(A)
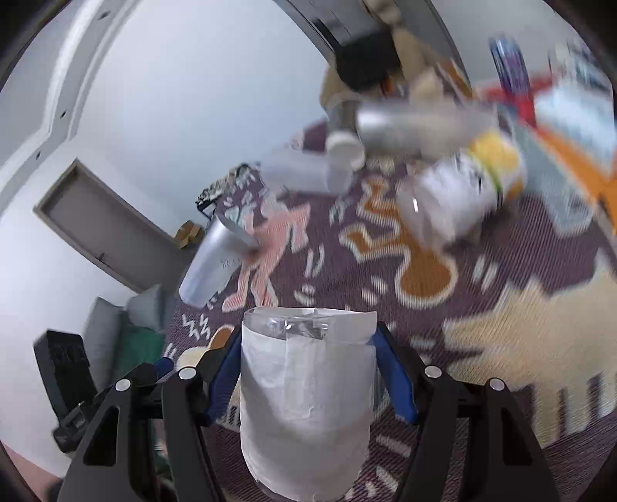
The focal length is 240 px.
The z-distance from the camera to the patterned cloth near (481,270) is 16 cm.
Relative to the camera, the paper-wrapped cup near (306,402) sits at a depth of 8 cm.
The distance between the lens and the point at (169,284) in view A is 249 cm.
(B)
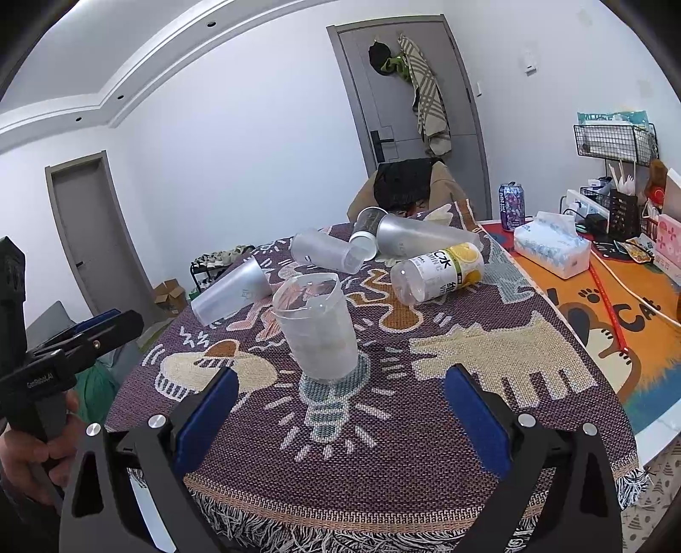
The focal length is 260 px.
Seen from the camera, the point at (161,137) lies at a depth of 167 cm.
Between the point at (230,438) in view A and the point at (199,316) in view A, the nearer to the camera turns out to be the point at (230,438) in view A.
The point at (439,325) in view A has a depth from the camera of 16 cm.
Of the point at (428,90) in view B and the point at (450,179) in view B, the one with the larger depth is the point at (428,90) in view B.
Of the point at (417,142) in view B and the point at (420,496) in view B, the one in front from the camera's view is the point at (420,496) in view B.
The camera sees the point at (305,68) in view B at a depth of 138 cm.
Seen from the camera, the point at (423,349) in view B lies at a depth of 28 cm.
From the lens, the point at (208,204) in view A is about 205 cm away.
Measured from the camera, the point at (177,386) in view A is 7 cm away.
